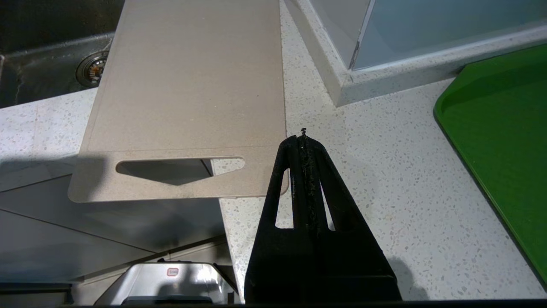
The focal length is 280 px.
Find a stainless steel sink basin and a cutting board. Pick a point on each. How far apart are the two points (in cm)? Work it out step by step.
Stainless steel sink basin: at (56, 31), depth ~ 66.1 cm
Cutting board: at (189, 104), depth ~ 37.4 cm
Offset in the image plane ~ 47.6 cm
Depth offset = 66.1 - 37.4 = 28.7 cm
Straight-line distance = sqrt(offset in the image plane**2 + depth offset**2) = sqrt(47.6**2 + 28.7**2) = 55.6 cm
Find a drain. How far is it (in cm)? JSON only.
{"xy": [90, 69], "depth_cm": 66.7}
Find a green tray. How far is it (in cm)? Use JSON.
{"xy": [490, 106], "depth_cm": 37.3}
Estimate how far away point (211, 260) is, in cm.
113.6
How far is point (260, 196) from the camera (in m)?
0.30
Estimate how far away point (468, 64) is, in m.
0.36
